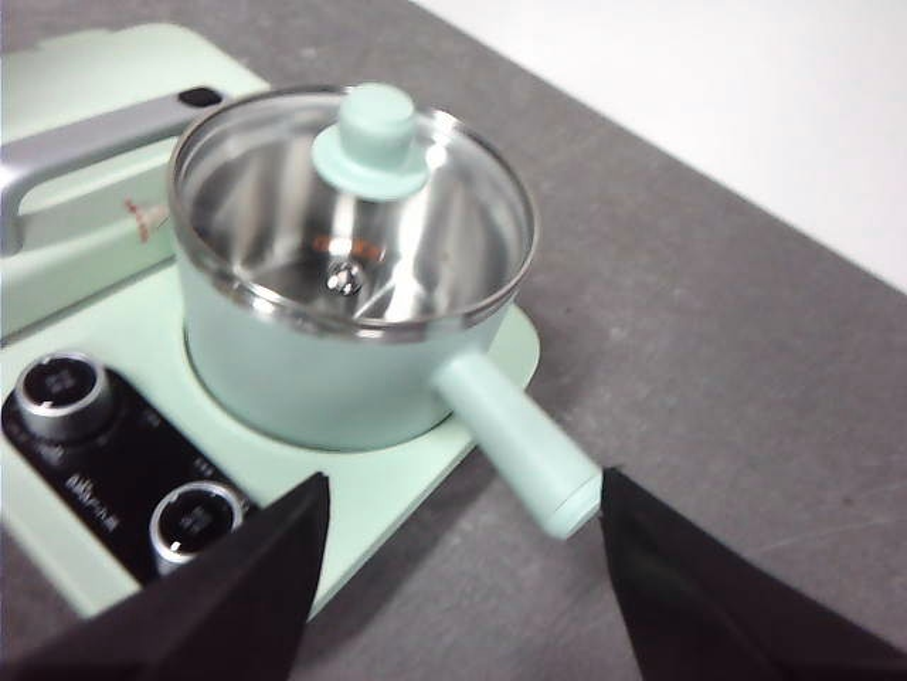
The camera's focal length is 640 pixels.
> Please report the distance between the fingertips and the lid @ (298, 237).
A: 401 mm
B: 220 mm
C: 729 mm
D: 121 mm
B
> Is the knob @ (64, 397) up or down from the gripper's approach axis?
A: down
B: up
A
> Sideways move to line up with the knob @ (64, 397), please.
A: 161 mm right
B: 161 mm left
B
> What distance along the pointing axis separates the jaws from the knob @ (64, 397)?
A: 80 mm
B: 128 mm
B
